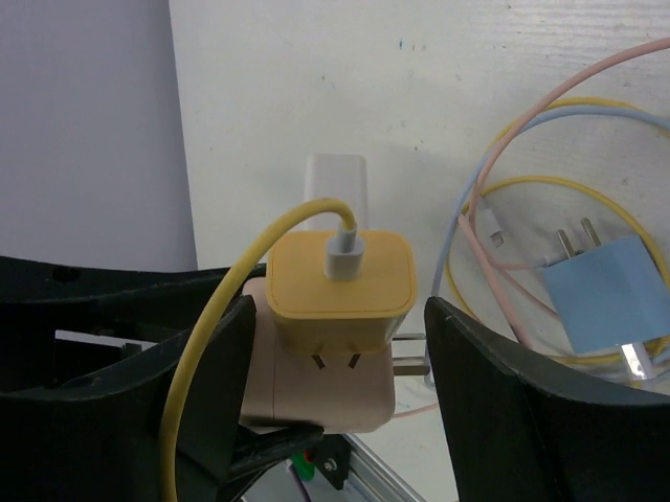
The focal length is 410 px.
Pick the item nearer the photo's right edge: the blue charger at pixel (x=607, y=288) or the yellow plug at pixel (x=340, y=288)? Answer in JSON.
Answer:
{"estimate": "the blue charger"}
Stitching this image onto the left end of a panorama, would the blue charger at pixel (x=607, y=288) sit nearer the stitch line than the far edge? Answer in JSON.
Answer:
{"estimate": "yes"}
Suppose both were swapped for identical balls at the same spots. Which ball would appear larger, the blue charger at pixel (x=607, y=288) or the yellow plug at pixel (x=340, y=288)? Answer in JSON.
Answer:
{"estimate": "the yellow plug"}
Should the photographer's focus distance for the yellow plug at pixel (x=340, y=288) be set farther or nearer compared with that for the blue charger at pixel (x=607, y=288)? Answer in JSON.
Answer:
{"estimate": "nearer"}
